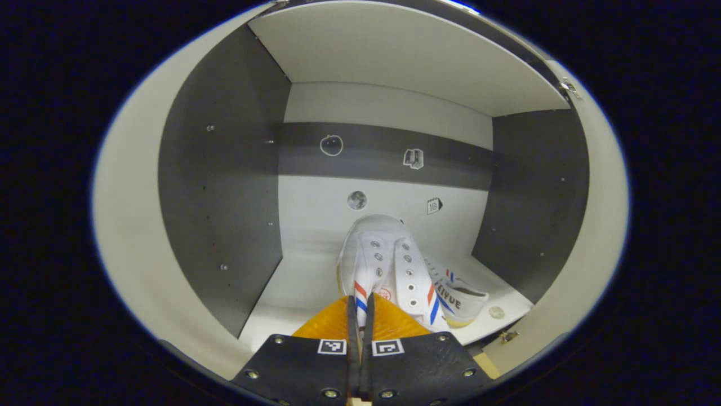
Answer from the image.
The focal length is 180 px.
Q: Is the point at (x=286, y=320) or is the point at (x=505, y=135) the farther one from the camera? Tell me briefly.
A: The point at (x=505, y=135) is the farther one.
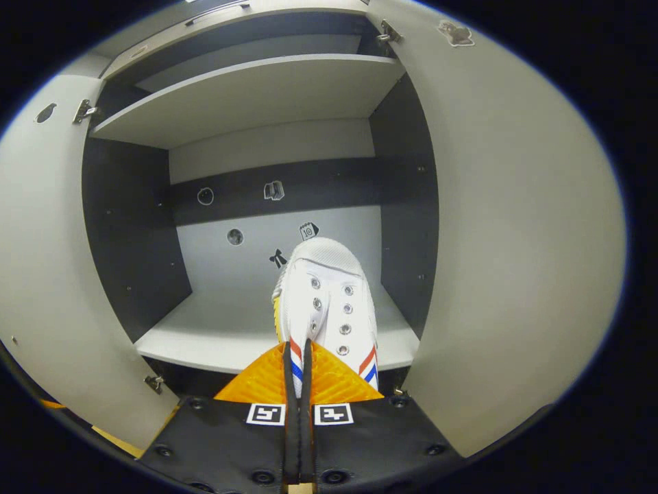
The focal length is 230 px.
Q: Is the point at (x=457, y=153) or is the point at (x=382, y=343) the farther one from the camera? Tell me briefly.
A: The point at (x=382, y=343) is the farther one.
